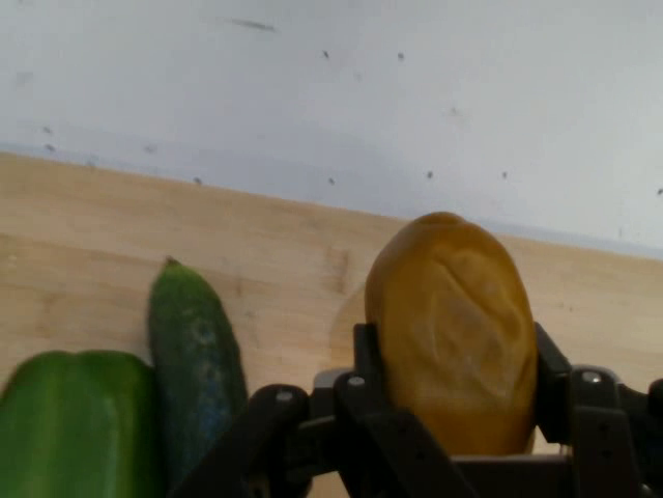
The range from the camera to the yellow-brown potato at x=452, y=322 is 15.3 cm.
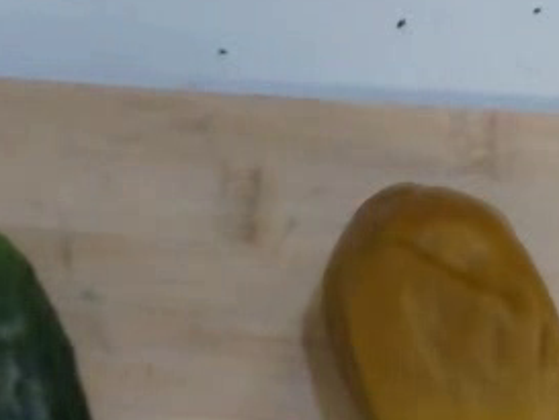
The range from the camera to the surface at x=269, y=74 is 37.3 cm.
